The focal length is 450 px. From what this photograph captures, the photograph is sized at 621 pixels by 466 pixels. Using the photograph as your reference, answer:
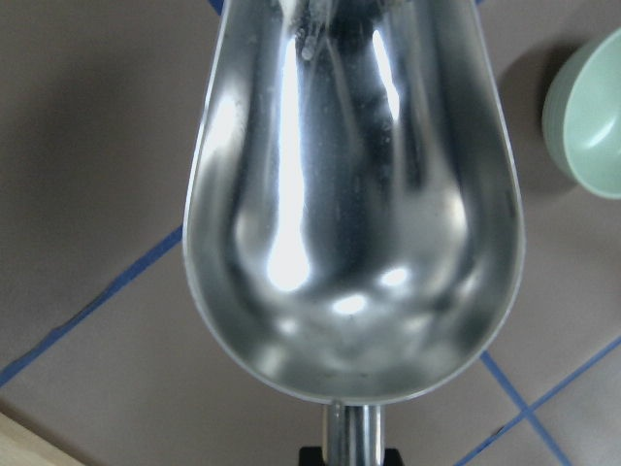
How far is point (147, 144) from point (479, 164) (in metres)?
0.236

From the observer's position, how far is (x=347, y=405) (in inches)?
5.16

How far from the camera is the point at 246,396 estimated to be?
1.329 ft

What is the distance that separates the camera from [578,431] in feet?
1.706

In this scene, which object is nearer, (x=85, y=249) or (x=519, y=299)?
(x=85, y=249)

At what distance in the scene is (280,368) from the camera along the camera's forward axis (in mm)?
149

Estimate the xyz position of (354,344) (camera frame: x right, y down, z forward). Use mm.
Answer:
(16, 41, 162)

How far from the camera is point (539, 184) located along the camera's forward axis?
39.9 cm

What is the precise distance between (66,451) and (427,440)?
0.345 m

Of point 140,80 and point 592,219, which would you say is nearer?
point 140,80

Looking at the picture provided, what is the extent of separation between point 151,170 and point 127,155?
0.019 m

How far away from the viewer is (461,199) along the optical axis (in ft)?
0.566

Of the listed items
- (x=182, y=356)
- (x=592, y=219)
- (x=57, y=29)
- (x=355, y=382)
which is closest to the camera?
(x=355, y=382)

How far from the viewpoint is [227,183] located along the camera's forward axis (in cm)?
17.0

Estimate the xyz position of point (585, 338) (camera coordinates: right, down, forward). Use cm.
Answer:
(29.0, 11.3, 47.4)

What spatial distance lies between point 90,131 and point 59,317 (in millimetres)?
147

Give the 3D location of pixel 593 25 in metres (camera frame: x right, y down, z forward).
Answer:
(0.228, -0.166, 0.360)

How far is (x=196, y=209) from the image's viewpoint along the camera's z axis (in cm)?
16.6

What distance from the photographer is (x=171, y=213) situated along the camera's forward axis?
1.109 ft

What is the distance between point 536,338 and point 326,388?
394 millimetres

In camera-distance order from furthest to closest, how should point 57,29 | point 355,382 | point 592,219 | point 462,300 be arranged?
1. point 592,219
2. point 57,29
3. point 462,300
4. point 355,382

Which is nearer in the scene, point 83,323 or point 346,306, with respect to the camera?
point 346,306

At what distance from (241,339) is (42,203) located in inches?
9.41
